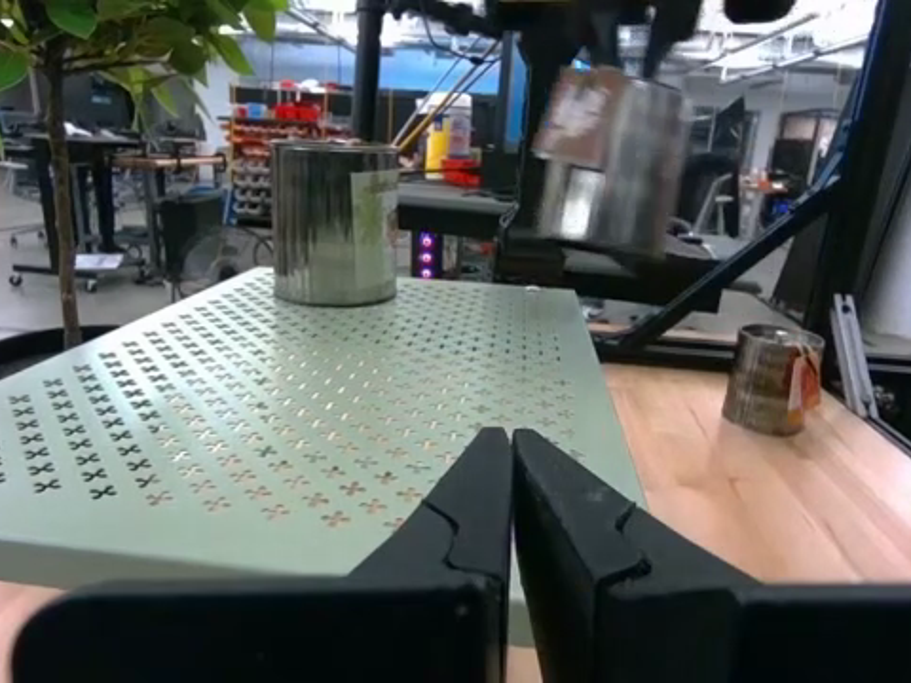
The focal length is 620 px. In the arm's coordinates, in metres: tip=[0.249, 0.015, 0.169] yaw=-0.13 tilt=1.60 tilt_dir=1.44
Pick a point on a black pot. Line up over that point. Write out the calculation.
Black pot: at (18, 351)
Going straight down, the gripper lands at: (495, 654)
Error right in the picture: about -0.311 m
Error up in the picture: about 0.298 m
Picture right, in the arm's axes = (cos(yaw), sin(yaw)) = (cos(-0.13), sin(-0.13)) = (0.992, -0.130)
Picture up, in the arm's axes = (-sin(yaw), cos(yaw)) = (0.130, 0.992)
Move = error right * picture right + error up * picture up = -0.311 * (0.992, -0.130) + 0.298 * (0.130, 0.992) = (-0.270, 0.336) m
Goal = tip + move = (0.249, 0.015) + (-0.270, 0.336) = (-0.021, 0.351) m
Distance to move = sqrt((-0.270)^2 + 0.336^2) = 0.431 m
Lined up already (within 0.02 m)? 0.431 >= 0.02, so no
